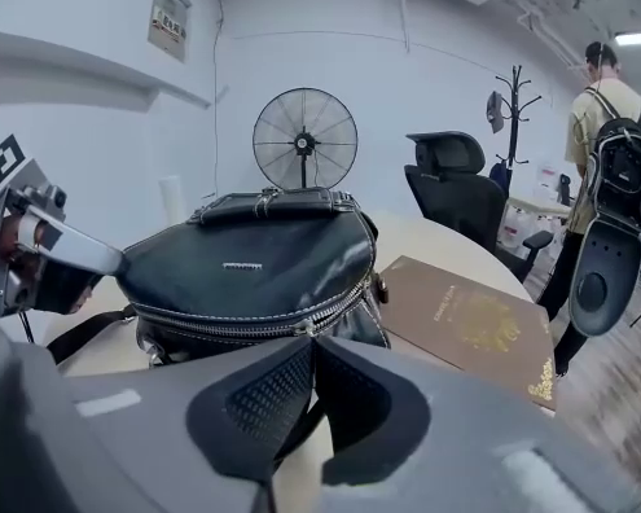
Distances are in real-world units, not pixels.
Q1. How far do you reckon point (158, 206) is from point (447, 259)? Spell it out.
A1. one thousand four hundred thirty-two millimetres

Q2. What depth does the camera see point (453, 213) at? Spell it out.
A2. six hundred seventy-one millimetres

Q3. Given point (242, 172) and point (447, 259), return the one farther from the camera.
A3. point (242, 172)

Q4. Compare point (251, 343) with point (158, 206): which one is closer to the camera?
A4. point (251, 343)

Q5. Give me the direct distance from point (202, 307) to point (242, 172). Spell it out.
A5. one thousand six hundred sixty-four millimetres

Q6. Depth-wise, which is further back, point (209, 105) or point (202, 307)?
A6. point (209, 105)

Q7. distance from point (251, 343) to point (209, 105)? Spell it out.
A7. one thousand eight hundred eighty-one millimetres

